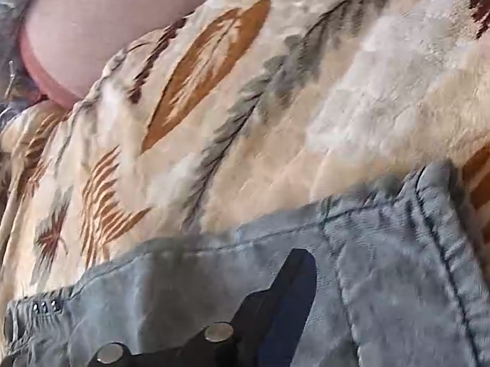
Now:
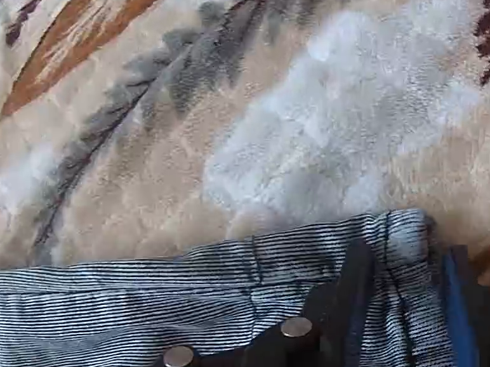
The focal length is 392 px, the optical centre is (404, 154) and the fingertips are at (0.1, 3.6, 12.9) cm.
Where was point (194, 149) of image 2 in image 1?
[298, 124]
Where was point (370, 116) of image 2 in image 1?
[405, 74]
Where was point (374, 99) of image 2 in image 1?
[406, 63]
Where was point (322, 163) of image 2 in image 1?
[378, 107]
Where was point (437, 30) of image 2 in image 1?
[442, 12]
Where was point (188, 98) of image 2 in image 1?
[289, 96]
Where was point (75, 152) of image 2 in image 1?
[211, 152]
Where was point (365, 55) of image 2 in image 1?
[397, 40]
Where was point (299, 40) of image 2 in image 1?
[355, 43]
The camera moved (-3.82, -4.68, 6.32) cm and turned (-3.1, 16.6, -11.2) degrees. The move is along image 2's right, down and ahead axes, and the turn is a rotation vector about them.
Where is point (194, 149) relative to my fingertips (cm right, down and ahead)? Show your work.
Same point in image 1: (298, 124)
Lens distortion: significant, but it mostly cancels in the depth
Corrected for the turn = (298, 124) rotated by (3.1, -16.6, 11.2) degrees = (173, 62)
Parallax in y = 62 - 149 = -87 px
Pixels from centre = 62 - 154 = -92 px
Depth = (focal length * move down - pixels from centre * move ahead) / parallax = (392 * (-4.68) - (-92) * 6.32) / (-87) = (-1834.56 - (-581.44)) / (-87) = -1253.12 / (-87) = 14.4 cm
Right of the camera: about -8.6 cm
Down from the camera: about -0.2 cm
From the fingertips = (right, down, depth) - fingertips = (-8.6, -0.2, 14.4) - (0.1, 3.6, 12.9) = (-8.7, -3.8, 1.5) cm
Between the fingers? no
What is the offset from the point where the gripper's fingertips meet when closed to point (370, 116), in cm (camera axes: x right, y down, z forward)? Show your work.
Same point in image 1: (405, 74)
Lens distortion: small
Corrected for the turn = (405, 74) rotated by (3.1, -16.6, 11.2) degrees = (307, 39)
Parallax in y = 39 - 116 = -77 px
Pixels from centre = 39 - 154 = -115 px
Depth = (focal length * move down - pixels from centre * move ahead) / parallax = (392 * (-4.68) - (-115) * 6.32) / (-77) = (-1834.56 - (-726.8)) / (-77) = -1107.76 / (-77) = 14.4 cm
Right of the camera = (x - centre x) * depth / focal length = (370 - 404) * 14.4 / 392 = -1.2 cm
Down from the camera = (y - centre y) * depth / focal length = (116 - 154) * 14.4 / 392 = -1.4 cm
From the fingertips = (right, down, depth) - fingertips = (-1.2, -1.4, 14.4) - (0.1, 3.6, 12.9) = (-1.3, -5.0, 1.5) cm
Between the fingers? no
